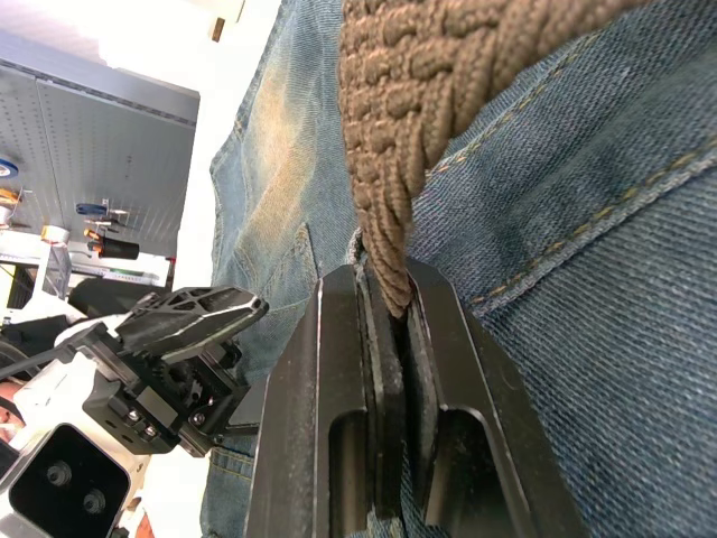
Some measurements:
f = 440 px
Tell me the distance from the viewpoint to the belt at pixel (409,124).

~6.1 cm.

i need the depth for point (483,371)

~6.2 cm.

How far away from the viewer does point (520,102) sit?

~9.7 cm.

Point (370,145) is how far from the camera?

~6.7 cm.

